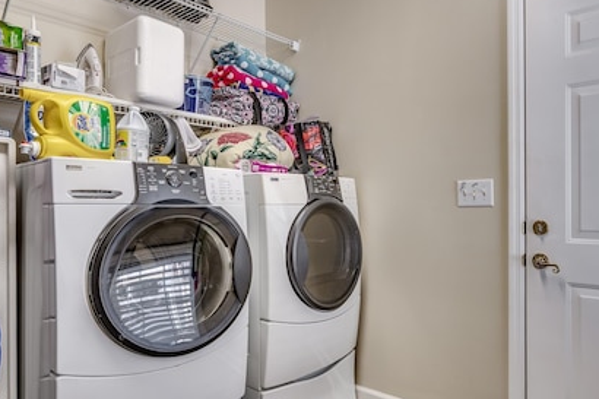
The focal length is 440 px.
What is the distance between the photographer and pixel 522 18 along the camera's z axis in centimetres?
176

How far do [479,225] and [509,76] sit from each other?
661 mm

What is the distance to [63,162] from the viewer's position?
4.49 ft

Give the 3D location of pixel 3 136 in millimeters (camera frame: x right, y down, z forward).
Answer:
(-949, -205, 1535)

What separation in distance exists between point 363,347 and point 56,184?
169 cm

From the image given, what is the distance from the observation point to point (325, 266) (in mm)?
2148

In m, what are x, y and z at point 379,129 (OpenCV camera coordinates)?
(0.43, -0.37, 2.28)

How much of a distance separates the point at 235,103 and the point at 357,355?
1.54 meters

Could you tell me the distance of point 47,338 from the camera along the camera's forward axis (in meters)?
1.39

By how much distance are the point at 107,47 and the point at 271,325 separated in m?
1.51

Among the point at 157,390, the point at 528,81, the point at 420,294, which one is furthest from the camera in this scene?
the point at 420,294

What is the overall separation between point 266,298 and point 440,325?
33.4 inches

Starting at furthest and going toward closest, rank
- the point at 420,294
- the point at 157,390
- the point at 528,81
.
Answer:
the point at 420,294, the point at 528,81, the point at 157,390

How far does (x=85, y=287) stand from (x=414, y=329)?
1479 millimetres

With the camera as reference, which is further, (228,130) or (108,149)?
(228,130)

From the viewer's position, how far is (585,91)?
161cm

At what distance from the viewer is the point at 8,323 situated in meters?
1.51

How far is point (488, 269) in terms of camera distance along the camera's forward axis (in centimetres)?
187

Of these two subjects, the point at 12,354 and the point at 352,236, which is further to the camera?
the point at 352,236

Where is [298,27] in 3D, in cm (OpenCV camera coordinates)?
(1, -106, 270)

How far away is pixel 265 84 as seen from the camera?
250cm

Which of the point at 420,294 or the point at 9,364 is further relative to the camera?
the point at 420,294

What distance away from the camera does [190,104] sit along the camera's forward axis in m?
2.33
